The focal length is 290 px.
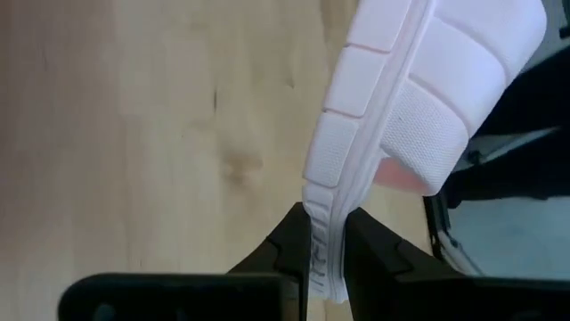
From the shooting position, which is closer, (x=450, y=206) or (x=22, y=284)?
(x=22, y=284)

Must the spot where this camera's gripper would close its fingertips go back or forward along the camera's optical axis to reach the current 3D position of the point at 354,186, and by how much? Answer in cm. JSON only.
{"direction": "back", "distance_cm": 2.0}

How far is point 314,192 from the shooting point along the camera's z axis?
0.091 m

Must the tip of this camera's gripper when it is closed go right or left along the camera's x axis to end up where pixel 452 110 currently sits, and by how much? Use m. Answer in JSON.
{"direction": "right", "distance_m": 0.043}

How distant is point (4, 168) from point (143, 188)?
121 mm

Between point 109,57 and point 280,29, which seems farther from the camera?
point 280,29

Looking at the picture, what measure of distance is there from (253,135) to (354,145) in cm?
23.7

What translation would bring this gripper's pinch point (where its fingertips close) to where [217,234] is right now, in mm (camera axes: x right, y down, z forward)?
(-82, 53, 185)

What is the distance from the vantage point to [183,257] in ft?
0.932

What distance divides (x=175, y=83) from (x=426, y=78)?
10.99 inches

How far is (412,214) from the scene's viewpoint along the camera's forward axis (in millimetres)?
349

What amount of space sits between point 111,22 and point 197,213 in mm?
223

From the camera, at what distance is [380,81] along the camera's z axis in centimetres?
9.2

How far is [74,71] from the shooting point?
0.946 ft

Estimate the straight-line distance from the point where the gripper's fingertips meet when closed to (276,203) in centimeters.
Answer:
20.6

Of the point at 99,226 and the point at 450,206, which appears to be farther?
the point at 450,206

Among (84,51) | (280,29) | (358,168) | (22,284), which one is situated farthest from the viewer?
(280,29)

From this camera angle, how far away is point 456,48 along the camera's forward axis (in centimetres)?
9.3

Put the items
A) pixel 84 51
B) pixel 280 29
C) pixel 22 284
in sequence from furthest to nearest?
pixel 280 29 → pixel 84 51 → pixel 22 284

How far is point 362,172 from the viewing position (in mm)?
90

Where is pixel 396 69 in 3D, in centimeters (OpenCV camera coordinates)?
(3.5, -3.0, 9.2)

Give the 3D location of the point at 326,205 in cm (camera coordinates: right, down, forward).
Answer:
(1.2, 1.3, 9.0)

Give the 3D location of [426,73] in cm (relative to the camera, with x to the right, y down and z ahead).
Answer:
(4.4, -2.9, 9.2)

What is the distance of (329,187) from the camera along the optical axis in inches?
3.58

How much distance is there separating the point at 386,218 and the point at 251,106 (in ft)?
0.668

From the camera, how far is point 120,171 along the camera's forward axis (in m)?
0.284
